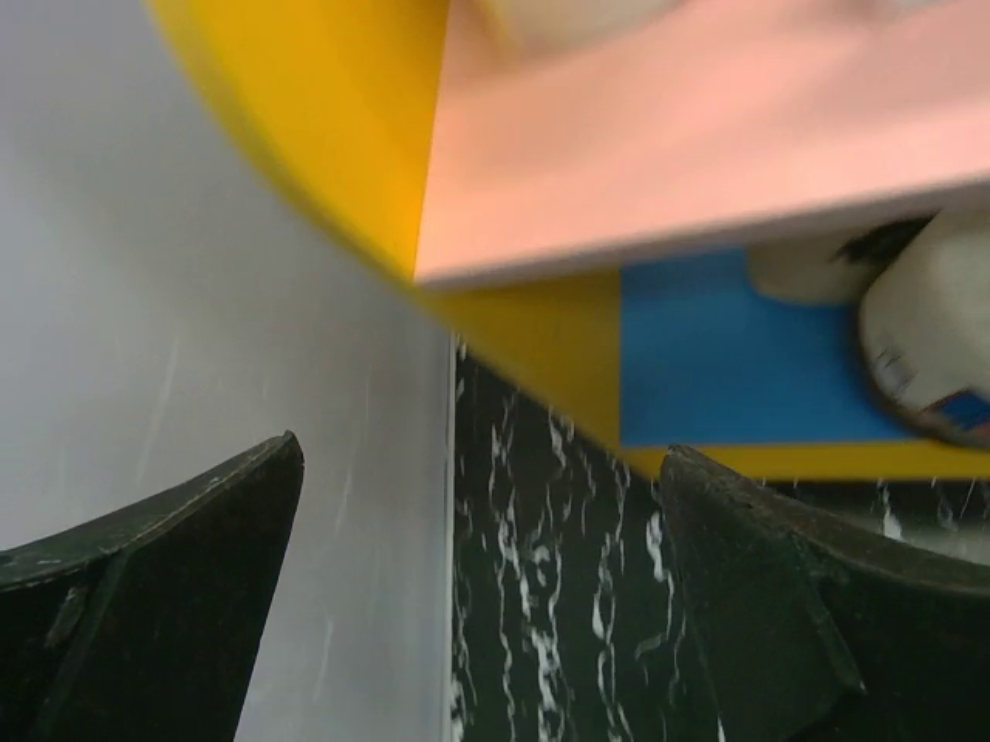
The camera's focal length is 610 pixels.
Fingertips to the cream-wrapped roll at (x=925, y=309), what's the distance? 22.4cm
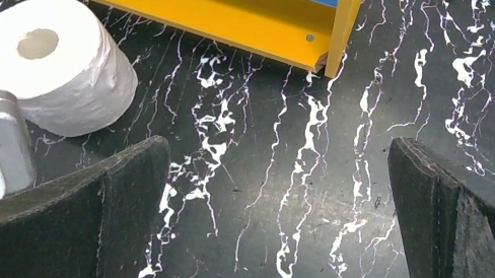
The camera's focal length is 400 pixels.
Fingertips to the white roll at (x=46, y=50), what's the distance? 32.1cm
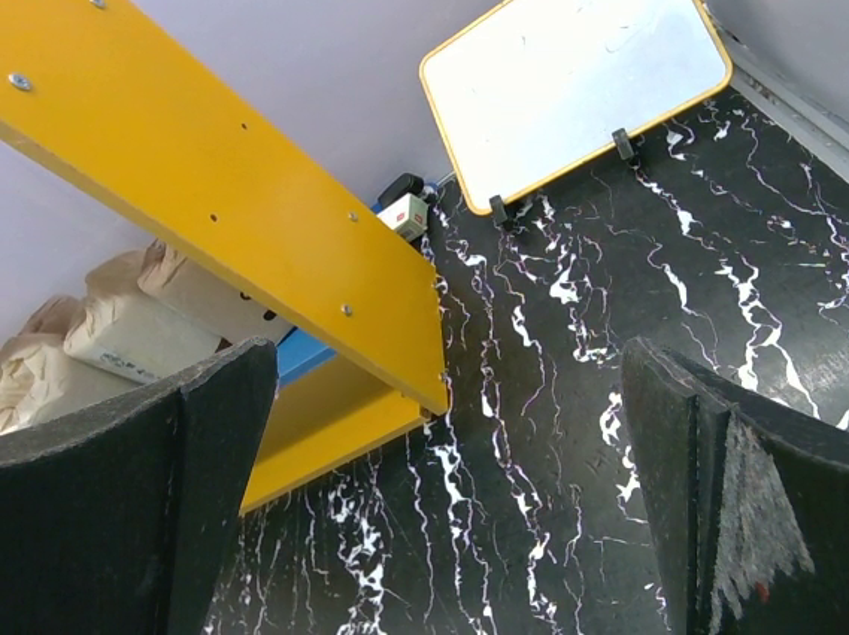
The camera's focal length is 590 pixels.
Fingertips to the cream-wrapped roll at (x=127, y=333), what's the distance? 44.7cm
